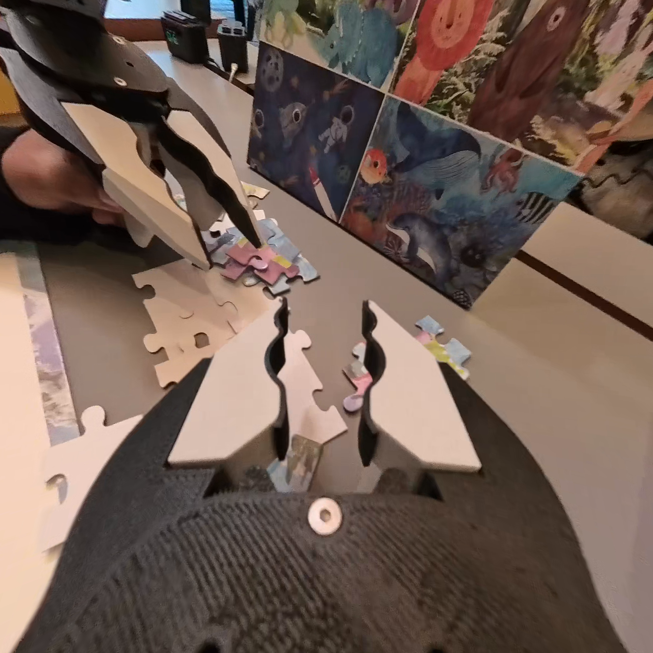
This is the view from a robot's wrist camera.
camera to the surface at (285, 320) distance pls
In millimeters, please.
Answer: about 127 mm
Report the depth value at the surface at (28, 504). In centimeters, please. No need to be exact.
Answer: about 13 cm
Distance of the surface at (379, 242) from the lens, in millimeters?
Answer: about 265 mm
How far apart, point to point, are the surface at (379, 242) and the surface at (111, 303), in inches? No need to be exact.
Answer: about 9 in
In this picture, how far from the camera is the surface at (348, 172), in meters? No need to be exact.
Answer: about 0.26 m
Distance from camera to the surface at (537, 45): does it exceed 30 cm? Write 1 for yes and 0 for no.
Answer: 0
